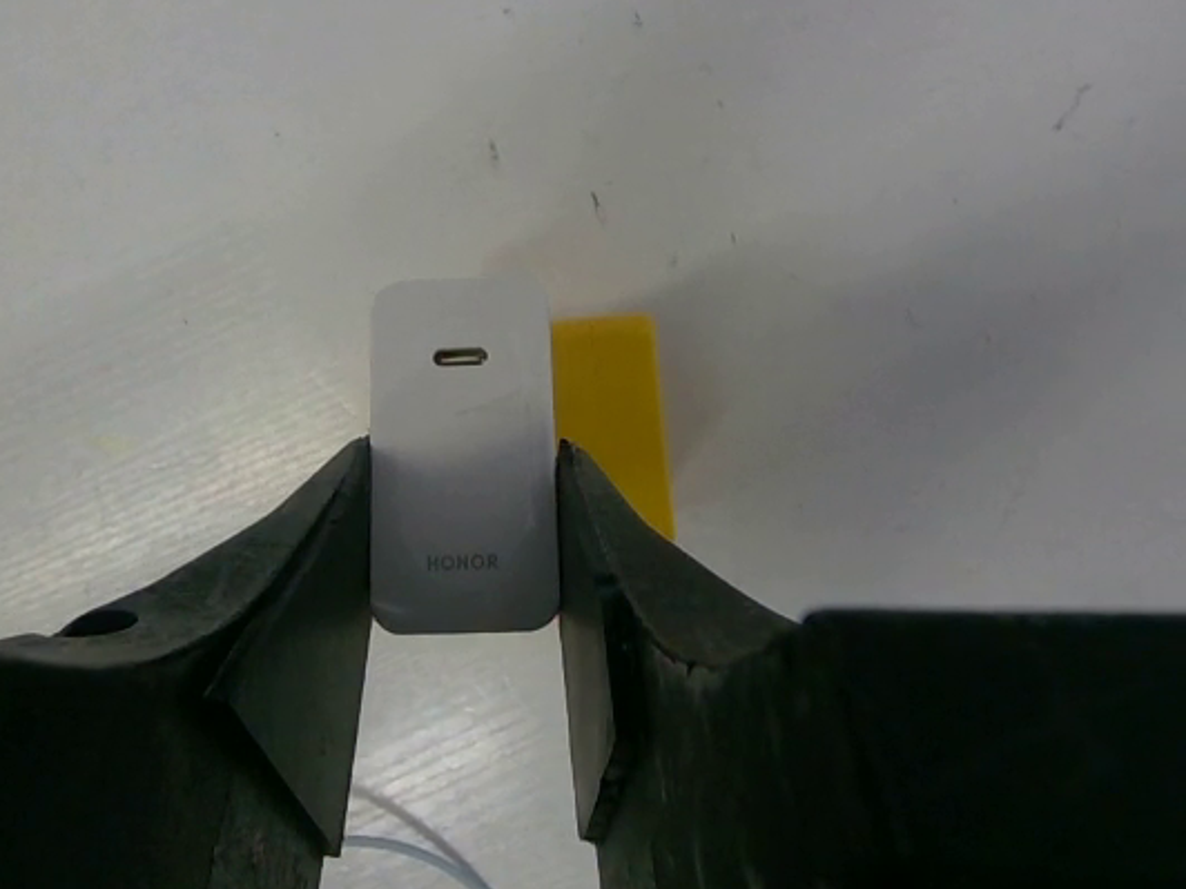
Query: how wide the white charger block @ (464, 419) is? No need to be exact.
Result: 3 centimeters
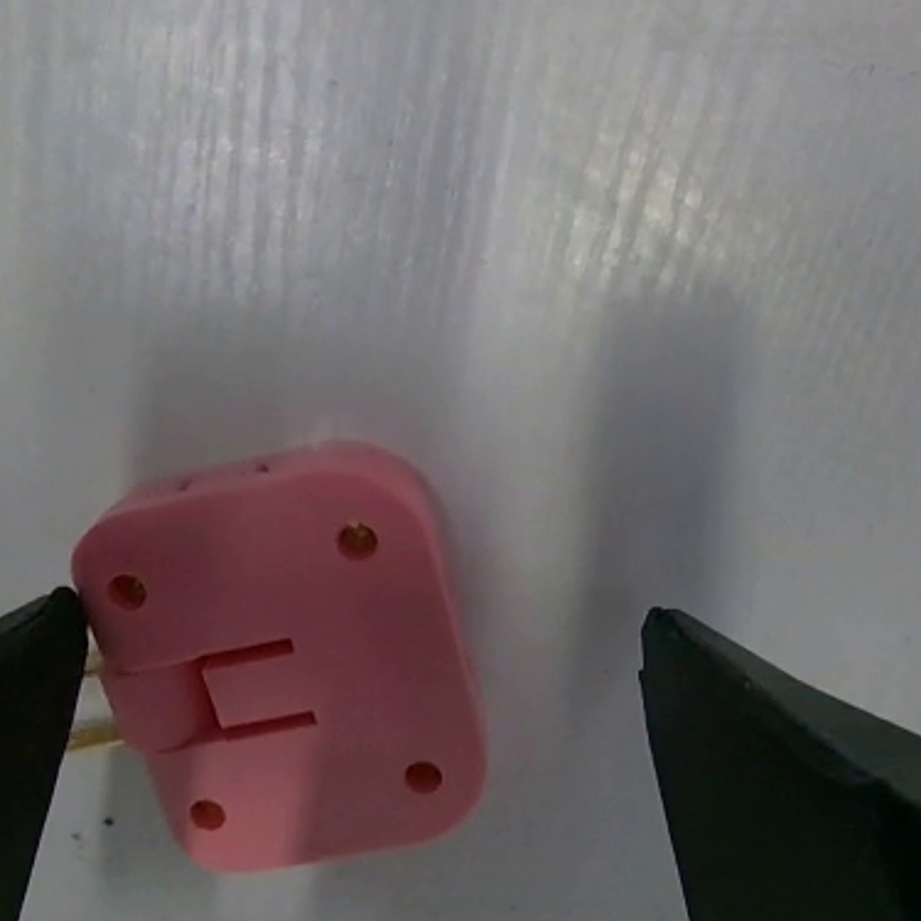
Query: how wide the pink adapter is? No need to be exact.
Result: 6 centimeters
